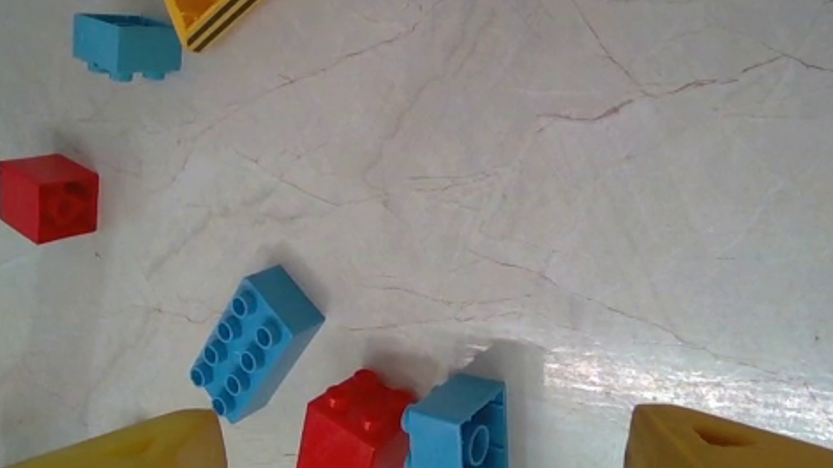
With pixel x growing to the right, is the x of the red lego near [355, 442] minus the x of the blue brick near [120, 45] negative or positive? positive
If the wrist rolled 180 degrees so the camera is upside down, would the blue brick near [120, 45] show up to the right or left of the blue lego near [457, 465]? right
